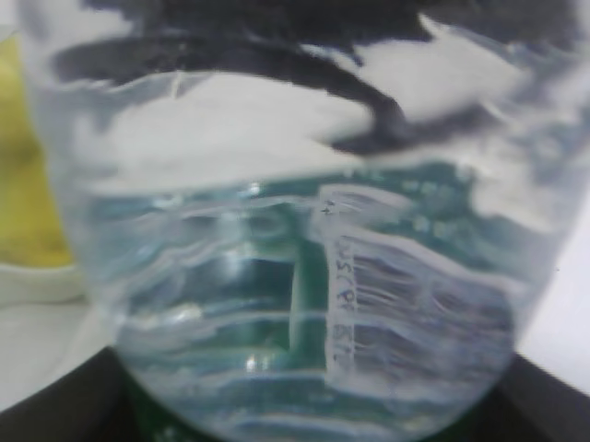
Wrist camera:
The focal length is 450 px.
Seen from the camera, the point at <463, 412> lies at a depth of 0.08 m.
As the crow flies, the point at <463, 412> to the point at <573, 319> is 0.14 m.
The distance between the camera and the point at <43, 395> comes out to 0.07 m.
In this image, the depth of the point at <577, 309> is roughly 0.19 m.
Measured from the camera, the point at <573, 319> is 0.19 m away.
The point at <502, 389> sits 0.07 m from the camera.
